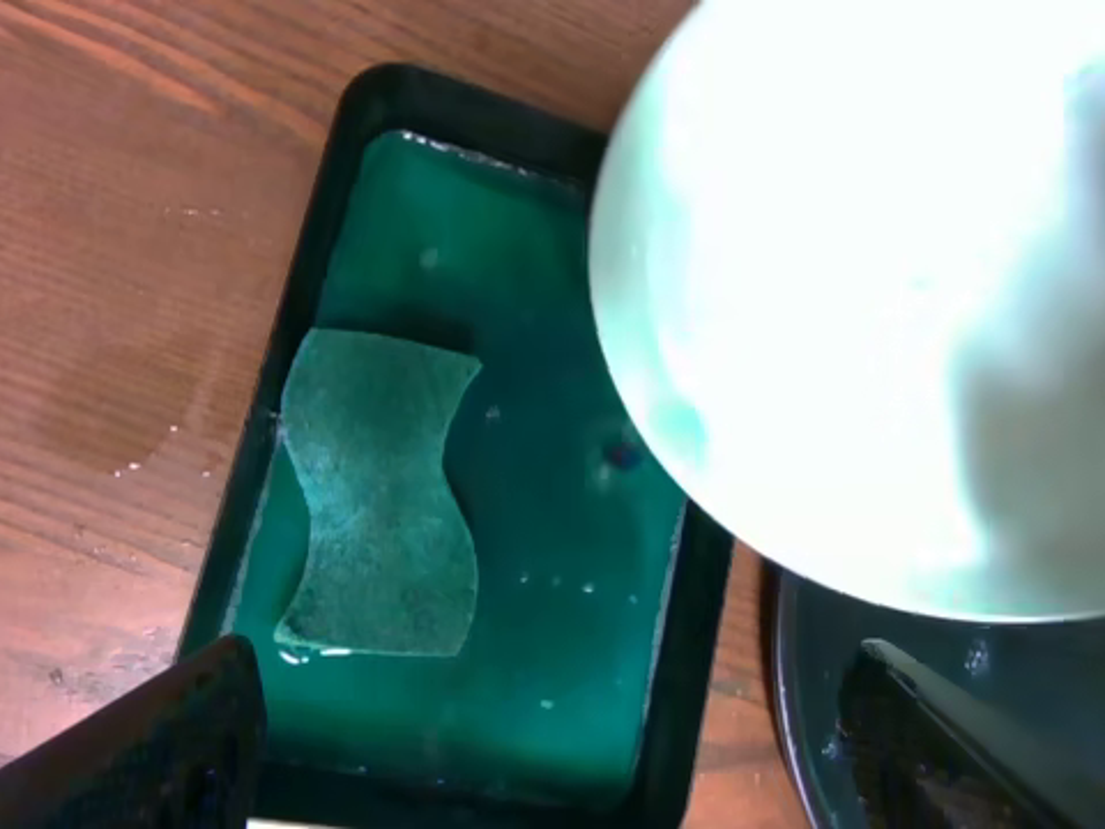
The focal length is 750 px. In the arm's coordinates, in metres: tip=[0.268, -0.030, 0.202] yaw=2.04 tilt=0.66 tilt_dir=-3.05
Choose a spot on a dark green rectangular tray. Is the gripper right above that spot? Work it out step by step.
Dark green rectangular tray: pixel (284, 346)
Spot straight below the gripper: (403, 574)
Error right in the image ≈ -0.049 m
Error up in the image ≈ 0.087 m
Image right, in the arm's axes = (cos(yaw), sin(yaw)) = (cos(2.04), sin(2.04)) = (-0.452, 0.892)
Image up, in the arm's axes = (-sin(yaw), cos(yaw)) = (-0.892, -0.452)
Move = error right * image right + error up * image up = -0.049 * (-0.452, 0.892) + 0.087 * (-0.892, -0.452) = (-0.055, -0.083) m
Goal = tip + move = (0.268, -0.030) + (-0.055, -0.083) = (0.213, -0.113) m
Distance to move = sqrt((-0.055)^2 + (-0.083)^2) = 0.100 m
Lined up (within 0.02 m)? 0.100 >= 0.02, so no
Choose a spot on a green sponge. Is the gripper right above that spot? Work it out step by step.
Green sponge: pixel (380, 498)
Spot straight below the gripper: (403, 574)
Error right in the image ≈ -0.010 m
Error up in the image ≈ 0.029 m
Image right, in the arm's axes = (cos(yaw), sin(yaw)) = (cos(2.04), sin(2.04)) = (-0.452, 0.892)
Image up, in the arm's axes = (-sin(yaw), cos(yaw)) = (-0.892, -0.452)
Move = error right * image right + error up * image up = -0.010 * (-0.452, 0.892) + 0.029 * (-0.892, -0.452) = (-0.021, -0.022) m
Goal = tip + move = (0.268, -0.030) + (-0.021, -0.022) = (0.247, -0.052) m
Distance to move = sqrt((-0.021)^2 + (-0.022)^2) = 0.030 m
Lined up (within 0.02 m)? 0.030 >= 0.02, so no
